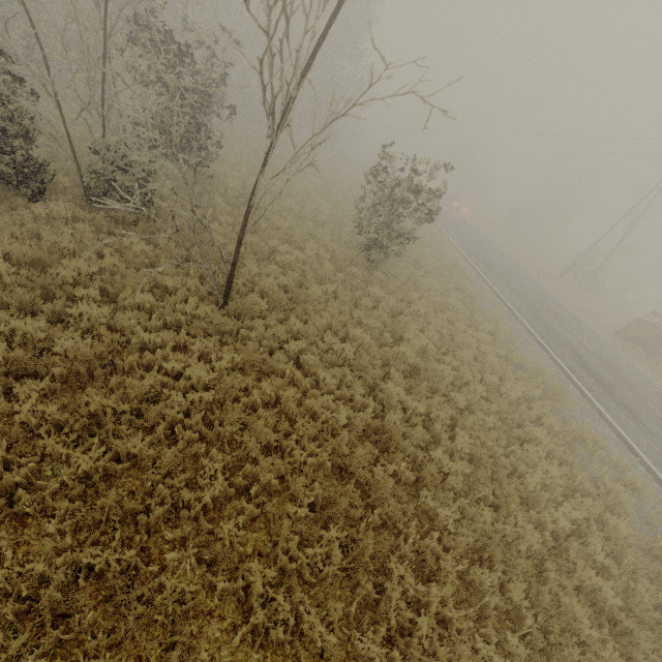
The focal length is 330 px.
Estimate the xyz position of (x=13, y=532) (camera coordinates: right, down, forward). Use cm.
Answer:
(-389, 247, 407)

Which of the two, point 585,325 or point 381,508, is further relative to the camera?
point 585,325

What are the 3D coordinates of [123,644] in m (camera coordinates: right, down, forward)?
(-2.31, 3.50, 3.69)

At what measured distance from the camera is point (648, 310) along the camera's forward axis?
114 ft

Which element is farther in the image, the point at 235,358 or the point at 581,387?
the point at 581,387

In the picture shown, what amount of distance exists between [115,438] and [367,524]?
4.45 metres

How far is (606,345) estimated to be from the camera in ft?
60.7

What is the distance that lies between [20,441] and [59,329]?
7.73ft

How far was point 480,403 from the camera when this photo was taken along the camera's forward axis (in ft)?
31.1

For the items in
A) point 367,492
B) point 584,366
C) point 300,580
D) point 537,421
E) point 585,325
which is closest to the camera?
point 300,580

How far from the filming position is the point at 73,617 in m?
3.71

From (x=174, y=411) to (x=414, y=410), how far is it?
5.51m

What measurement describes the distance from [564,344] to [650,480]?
7.30m

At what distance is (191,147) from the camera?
1255 cm

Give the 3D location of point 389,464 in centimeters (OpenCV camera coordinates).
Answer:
(114, 262, 647)

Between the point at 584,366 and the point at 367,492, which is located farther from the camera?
the point at 584,366

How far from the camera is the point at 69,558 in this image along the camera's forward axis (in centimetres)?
386

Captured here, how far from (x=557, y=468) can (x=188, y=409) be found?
8459mm

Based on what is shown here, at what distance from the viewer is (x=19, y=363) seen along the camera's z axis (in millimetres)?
5375

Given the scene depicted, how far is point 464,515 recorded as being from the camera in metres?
6.70

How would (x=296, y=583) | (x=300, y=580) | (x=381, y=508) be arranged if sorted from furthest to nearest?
1. (x=381, y=508)
2. (x=300, y=580)
3. (x=296, y=583)
